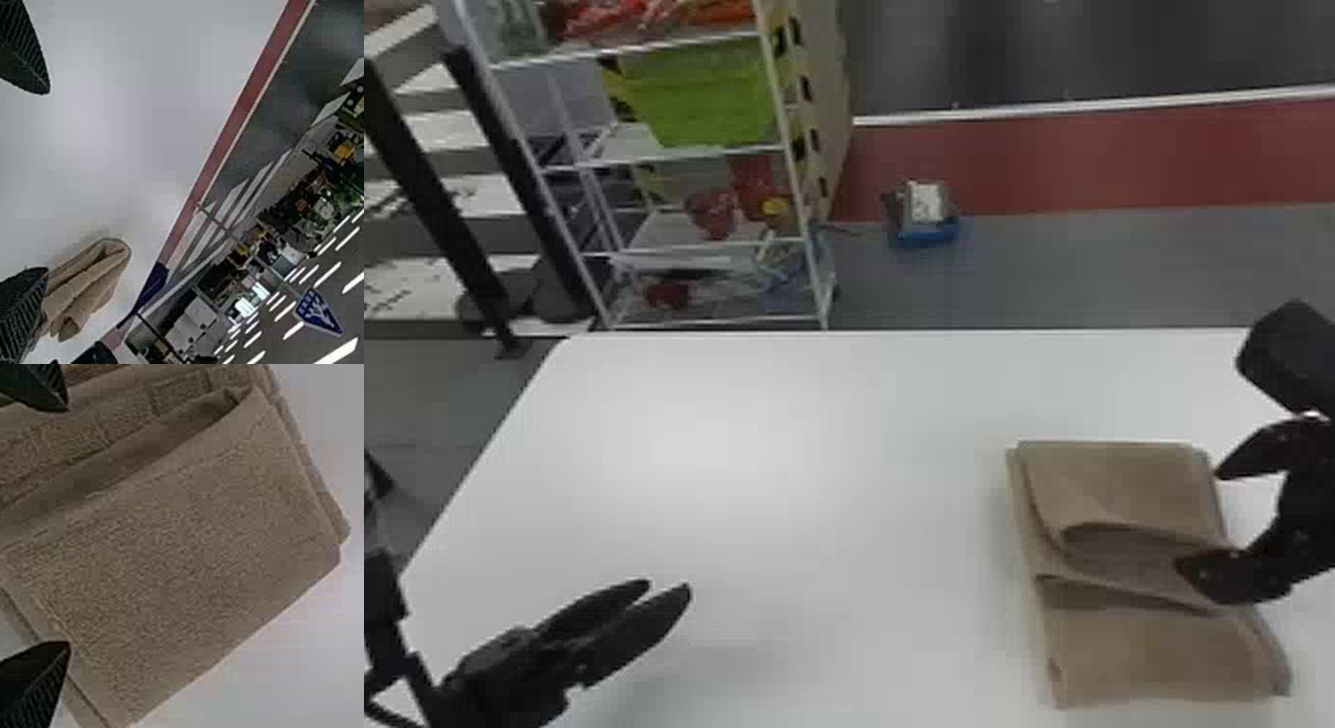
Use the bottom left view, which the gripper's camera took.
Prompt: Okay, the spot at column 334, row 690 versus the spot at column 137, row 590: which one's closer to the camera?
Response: the spot at column 137, row 590

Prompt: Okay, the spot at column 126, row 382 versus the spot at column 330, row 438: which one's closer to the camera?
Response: the spot at column 126, row 382

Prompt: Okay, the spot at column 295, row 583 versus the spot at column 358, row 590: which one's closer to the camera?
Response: the spot at column 295, row 583

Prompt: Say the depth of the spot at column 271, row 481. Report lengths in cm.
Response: 25.9 cm

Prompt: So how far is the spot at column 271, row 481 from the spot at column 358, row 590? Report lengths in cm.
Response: 14.5 cm

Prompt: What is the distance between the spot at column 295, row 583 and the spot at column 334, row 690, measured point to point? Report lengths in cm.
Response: 12.9 cm

